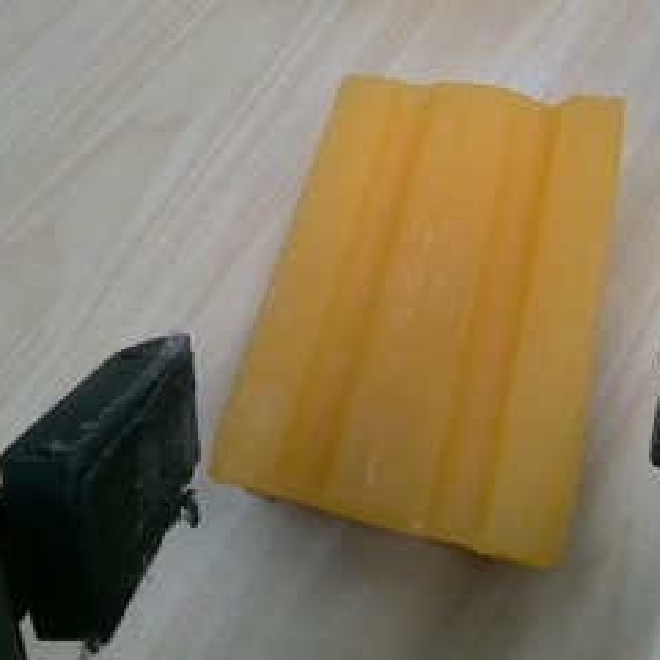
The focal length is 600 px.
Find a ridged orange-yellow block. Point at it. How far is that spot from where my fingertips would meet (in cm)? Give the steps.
Where the fingertips would meet: pixel (425, 370), depth: about 11.4 cm
Ridged orange-yellow block: pixel (408, 411), depth: about 11.8 cm
Ahead = object depth - fingertip depth = 11.8 - 11.4 = 0.4 cm
Right of the fingertips: about -0.3 cm
Down from the fingertips: about 0.8 cm
Total distance = sqrt(ahead^2 + right^2 + down^2) = sqrt(0.4^2 + (-0.3)^2 + 0.8^2) = 0.9 cm
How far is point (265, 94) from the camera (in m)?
0.197
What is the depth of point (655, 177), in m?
0.165
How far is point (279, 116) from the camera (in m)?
0.193
